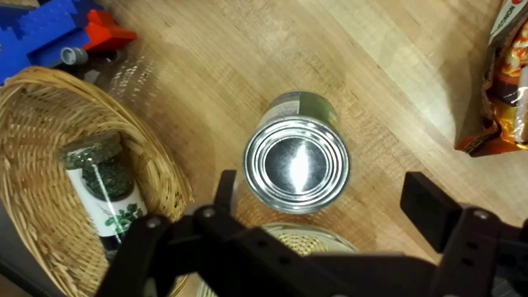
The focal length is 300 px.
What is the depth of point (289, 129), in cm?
17.7
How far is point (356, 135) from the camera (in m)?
0.249
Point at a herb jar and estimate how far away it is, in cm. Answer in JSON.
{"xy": [109, 190], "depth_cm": 24.9}
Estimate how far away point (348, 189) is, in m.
0.270
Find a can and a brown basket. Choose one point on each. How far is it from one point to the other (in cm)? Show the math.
Can: pixel (296, 164), depth ~ 18.1 cm
Brown basket: pixel (41, 123), depth ~ 25.2 cm
Gap in the image plane ~ 20.6 cm
Depth gap = 25.2 - 18.1 = 7.1 cm
Straight-line distance = sqrt(gap in the image plane**2 + depth gap**2) = sqrt(20.6**2 + 7.1**2) = 21.8 cm
